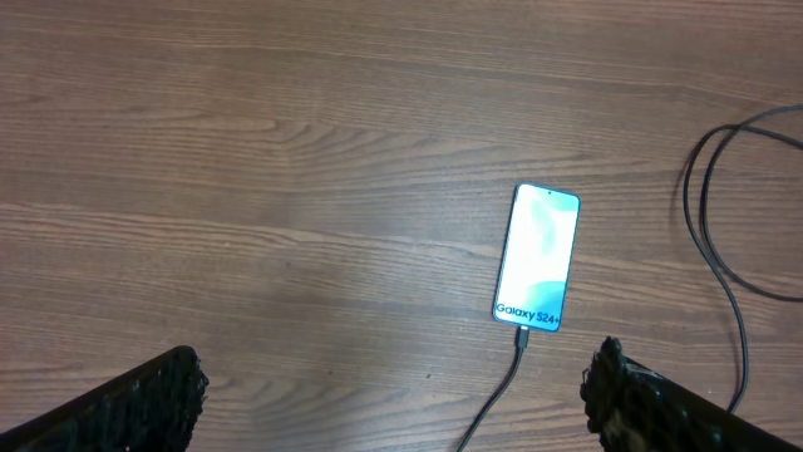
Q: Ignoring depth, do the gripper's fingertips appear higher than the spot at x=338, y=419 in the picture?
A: yes
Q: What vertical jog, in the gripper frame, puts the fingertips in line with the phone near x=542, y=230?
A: 13.3 centimetres down
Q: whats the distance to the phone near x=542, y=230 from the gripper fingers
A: 39.6 centimetres
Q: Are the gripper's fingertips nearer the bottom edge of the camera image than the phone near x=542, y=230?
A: yes
